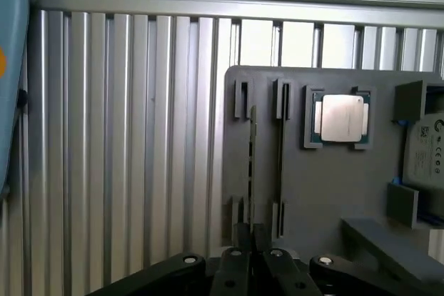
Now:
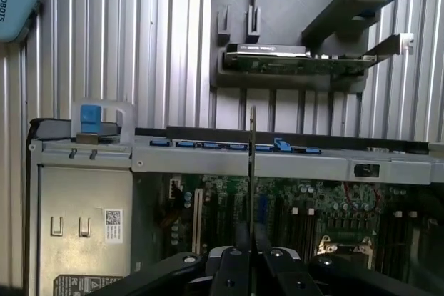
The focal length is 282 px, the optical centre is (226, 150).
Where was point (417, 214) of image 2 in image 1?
out of view
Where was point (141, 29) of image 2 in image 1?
[133, 217]
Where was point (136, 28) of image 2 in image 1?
[126, 215]
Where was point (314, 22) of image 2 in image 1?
[364, 242]
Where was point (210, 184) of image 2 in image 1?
out of view
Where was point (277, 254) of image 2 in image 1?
on the gripper
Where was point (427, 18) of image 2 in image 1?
out of view
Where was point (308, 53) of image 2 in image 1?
out of view
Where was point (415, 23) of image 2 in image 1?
out of view
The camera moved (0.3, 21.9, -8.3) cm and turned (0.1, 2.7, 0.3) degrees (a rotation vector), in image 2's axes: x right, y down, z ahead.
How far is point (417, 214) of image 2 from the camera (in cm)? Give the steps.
Match in image 1: out of view, so can't triangulate
Estimated depth: about 36.9 cm
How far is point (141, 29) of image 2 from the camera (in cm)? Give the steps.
Match in image 1: (133, 217)
Lens distortion: small
With the camera's turn undone = (133, 217) rotated by (-0.1, -2.7, -0.3) degrees = (118, 219)
Parallax in y = 219 - 29 = 190 px
Pixels from centre = 219 - 150 = 69 px
Depth = (focal length * move down - pixels from centre * move ahead) / parallax = (282 * 21.9 - 69 * (-8.3)) / 190 = (6175.8 - (-572.7)) / 190 = 6748.5 / 190 = 35.5 cm
